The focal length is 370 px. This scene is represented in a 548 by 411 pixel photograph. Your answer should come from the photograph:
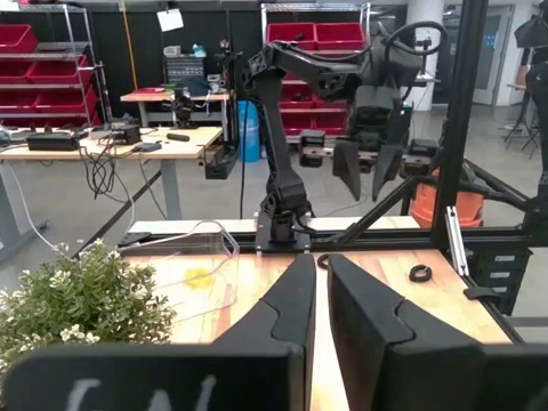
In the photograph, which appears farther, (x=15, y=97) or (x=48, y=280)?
(x=15, y=97)

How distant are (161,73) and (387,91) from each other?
466.8 cm

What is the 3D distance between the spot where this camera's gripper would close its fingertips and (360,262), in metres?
0.72

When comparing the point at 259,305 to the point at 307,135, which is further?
the point at 307,135

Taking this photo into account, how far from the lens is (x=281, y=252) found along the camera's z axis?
839 mm

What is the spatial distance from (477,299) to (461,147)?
30.4cm

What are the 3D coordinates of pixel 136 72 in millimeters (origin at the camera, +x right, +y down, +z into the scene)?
(-1683, -1634, 4606)

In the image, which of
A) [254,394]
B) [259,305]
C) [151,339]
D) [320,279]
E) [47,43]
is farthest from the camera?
[47,43]

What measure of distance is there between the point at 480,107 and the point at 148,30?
14.461 ft

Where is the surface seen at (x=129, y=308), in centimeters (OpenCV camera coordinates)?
(-16.2, 11.6, 42.0)

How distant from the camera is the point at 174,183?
2.43m

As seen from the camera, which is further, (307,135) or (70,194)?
(70,194)

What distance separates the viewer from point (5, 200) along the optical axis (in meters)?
2.66

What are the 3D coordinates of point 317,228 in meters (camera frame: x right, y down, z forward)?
(0.114, 0.060, 0.943)

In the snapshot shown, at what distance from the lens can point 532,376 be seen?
3.4 cm

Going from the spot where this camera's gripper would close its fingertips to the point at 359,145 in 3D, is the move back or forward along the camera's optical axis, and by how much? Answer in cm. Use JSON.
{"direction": "forward", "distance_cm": 37.8}

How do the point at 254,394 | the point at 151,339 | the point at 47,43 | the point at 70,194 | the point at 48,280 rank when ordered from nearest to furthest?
the point at 254,394, the point at 48,280, the point at 151,339, the point at 70,194, the point at 47,43

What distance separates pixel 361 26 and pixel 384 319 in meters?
4.95

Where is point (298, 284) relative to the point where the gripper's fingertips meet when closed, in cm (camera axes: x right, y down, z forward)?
(-0.9, -0.2, -2.7)

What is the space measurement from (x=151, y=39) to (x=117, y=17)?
0.42 meters

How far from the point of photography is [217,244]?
87.3 cm

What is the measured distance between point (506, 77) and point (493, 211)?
3138 millimetres

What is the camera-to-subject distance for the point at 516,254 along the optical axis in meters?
0.83

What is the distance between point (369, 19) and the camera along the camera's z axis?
4413mm

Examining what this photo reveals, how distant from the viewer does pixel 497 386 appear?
0.112ft

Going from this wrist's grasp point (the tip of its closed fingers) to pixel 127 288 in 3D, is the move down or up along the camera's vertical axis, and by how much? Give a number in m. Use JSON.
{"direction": "down", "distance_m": 0.075}

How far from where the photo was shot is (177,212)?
8.381 feet
